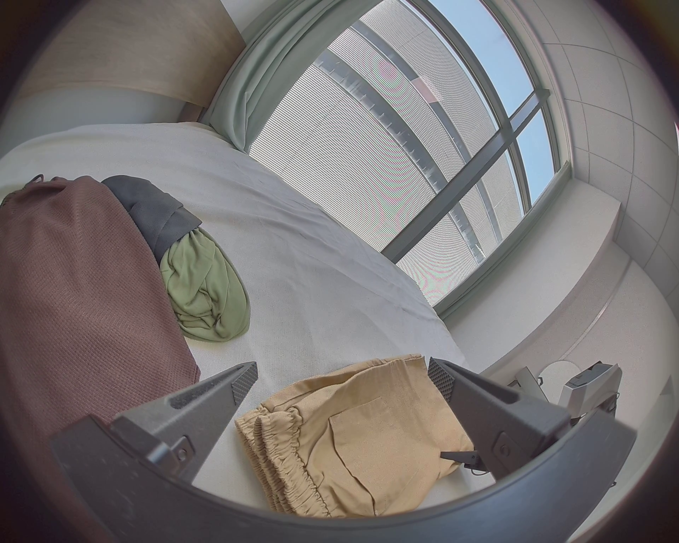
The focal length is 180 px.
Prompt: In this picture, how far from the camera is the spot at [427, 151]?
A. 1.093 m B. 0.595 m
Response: A

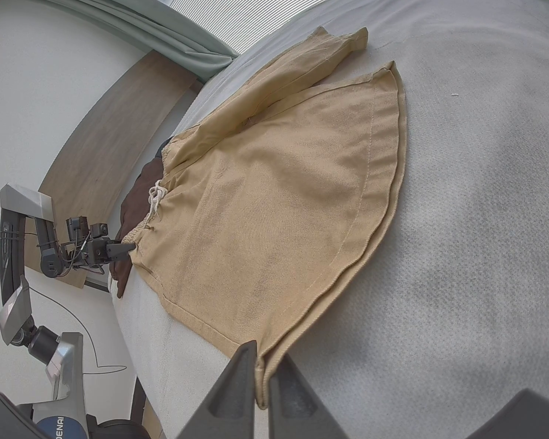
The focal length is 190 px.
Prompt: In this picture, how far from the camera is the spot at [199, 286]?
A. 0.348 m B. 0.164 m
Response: B

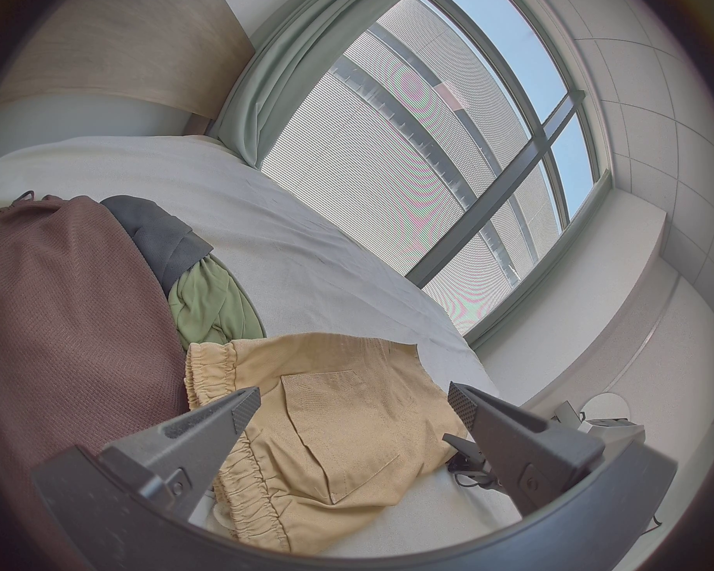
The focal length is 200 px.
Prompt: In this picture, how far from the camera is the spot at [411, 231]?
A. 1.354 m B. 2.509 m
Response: A

